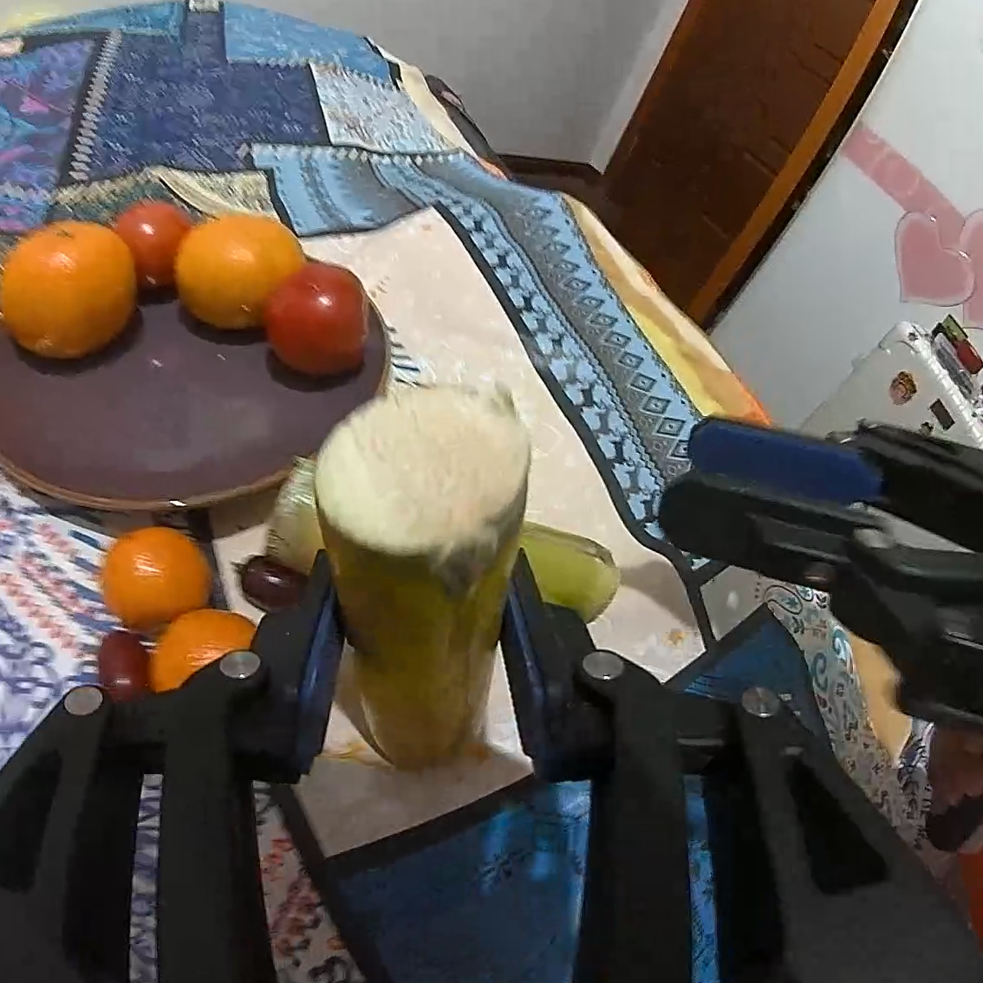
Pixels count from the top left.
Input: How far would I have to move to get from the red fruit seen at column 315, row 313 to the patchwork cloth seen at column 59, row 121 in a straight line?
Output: Approximately 33.8 cm.
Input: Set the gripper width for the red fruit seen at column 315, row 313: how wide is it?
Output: Approximately 4.2 cm.
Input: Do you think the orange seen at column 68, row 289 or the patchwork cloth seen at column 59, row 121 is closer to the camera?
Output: The orange.
